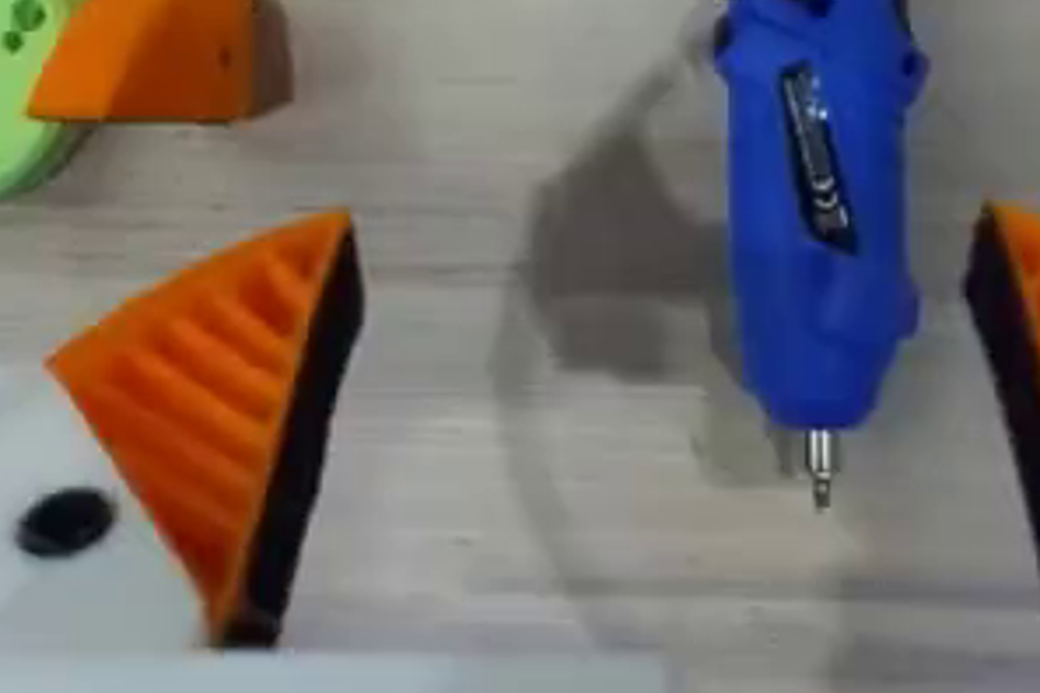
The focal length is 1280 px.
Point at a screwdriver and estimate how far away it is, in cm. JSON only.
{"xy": [807, 43], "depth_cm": 32.3}
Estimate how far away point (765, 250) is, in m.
0.33
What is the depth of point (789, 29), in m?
0.32
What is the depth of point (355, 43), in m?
0.37
